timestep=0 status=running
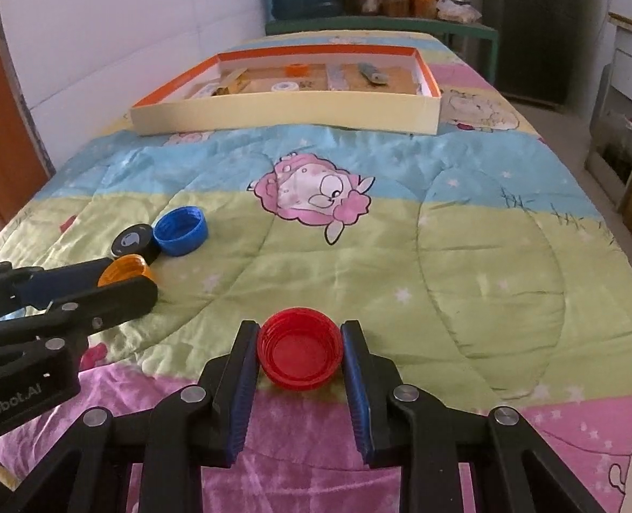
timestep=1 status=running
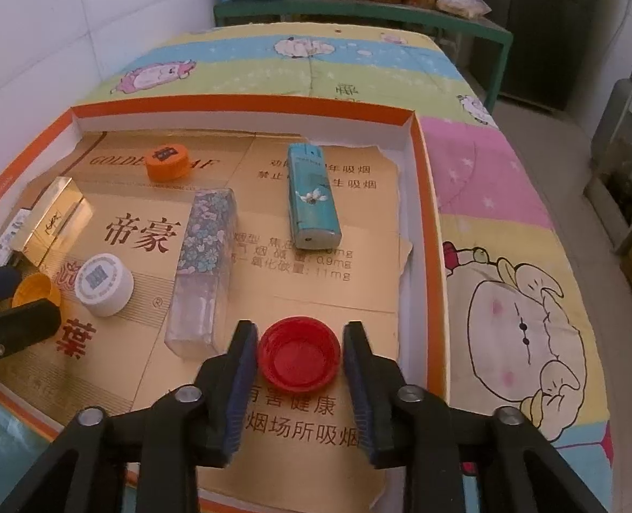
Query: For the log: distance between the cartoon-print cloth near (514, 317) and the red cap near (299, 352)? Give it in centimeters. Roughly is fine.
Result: 11cm
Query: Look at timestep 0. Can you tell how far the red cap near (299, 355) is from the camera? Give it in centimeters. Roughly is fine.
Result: 12cm
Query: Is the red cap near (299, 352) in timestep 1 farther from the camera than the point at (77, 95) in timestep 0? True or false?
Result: False
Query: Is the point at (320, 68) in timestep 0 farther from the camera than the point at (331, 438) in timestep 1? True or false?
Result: True
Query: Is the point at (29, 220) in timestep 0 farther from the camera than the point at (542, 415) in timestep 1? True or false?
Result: True
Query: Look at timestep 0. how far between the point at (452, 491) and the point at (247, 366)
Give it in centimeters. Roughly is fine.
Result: 7cm
